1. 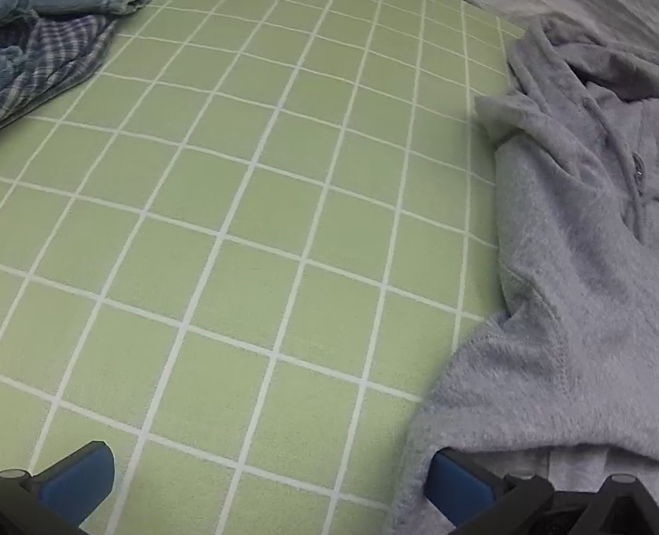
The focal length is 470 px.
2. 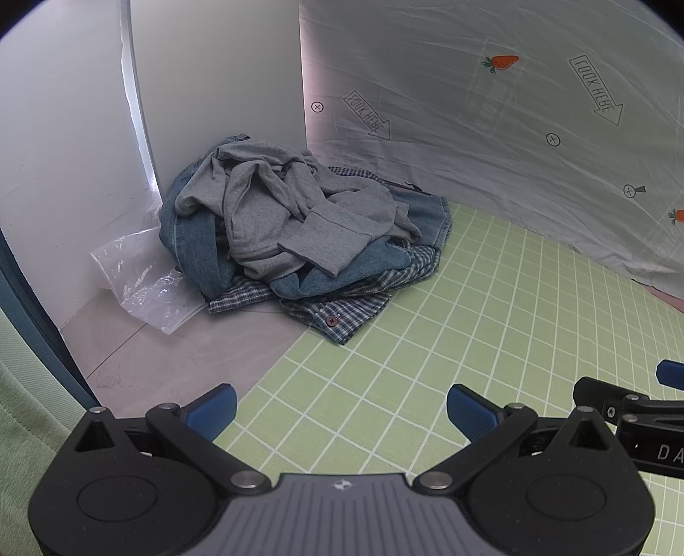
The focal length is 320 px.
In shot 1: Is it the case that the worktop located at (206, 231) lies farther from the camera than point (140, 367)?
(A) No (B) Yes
B
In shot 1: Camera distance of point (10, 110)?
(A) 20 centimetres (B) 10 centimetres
A
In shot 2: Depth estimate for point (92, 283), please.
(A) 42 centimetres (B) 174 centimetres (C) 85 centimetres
A
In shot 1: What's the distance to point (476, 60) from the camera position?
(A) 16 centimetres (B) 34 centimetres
B
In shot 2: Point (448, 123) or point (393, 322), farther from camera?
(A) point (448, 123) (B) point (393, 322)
A
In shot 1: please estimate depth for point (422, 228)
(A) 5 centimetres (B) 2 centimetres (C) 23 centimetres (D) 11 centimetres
C
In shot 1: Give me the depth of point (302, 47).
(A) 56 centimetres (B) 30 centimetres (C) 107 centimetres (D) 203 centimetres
B
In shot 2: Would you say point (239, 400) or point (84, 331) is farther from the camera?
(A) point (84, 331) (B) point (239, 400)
A
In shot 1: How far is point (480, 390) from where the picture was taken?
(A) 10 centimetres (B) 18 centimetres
B
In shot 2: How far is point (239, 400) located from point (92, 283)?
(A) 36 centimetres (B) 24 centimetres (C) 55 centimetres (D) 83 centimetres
A
